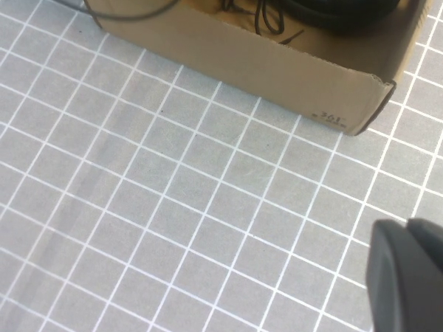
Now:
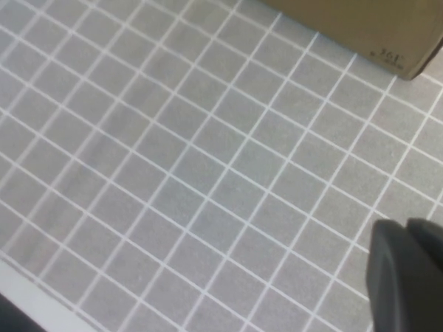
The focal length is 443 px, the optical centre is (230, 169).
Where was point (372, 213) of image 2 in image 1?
[337, 278]
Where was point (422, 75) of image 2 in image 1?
[367, 130]
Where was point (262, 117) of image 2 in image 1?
[216, 192]
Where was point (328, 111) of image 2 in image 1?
[281, 176]
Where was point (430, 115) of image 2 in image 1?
[379, 169]
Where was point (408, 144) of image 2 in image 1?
[362, 202]
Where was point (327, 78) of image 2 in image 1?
[275, 143]
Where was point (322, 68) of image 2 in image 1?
[268, 133]
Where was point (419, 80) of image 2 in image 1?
[365, 134]
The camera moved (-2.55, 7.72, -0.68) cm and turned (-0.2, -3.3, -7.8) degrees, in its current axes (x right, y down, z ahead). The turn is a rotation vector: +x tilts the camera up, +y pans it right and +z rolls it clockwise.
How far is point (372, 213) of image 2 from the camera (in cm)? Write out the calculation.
Same point in image 1: (337, 278)
Lens distortion: small
Corrected for the turn = (337, 278) rotated by (0.2, 3.3, 7.8) degrees = (348, 293)
Shift in y = 293 - 213 = 80 px
Pixels from centre = 293 - 169 = 124 px
Depth = (focal length * move down - pixels from centre * move ahead) / shift = (443 * 7.72 - 124 * (-0.68)) / 80 = (3419.96 - (-84.32)) / 80 = 3504.28 / 80 = 43.8 cm
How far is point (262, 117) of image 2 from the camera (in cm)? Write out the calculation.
Same point in image 1: (216, 192)
Lens distortion: small
Corrected for the turn = (216, 192) rotated by (0.2, 3.3, 7.8) degrees = (239, 190)
Shift in y = 190 - 117 = 73 px
Pixels from centre = 190 - 169 = 21 px
Depth = (focal length * move down - pixels from centre * move ahead) / shift = (443 * 7.72 - 21 * (-0.68)) / 73 = (3419.96 - (-14.28)) / 73 = 3434.24 / 73 = 47.0 cm
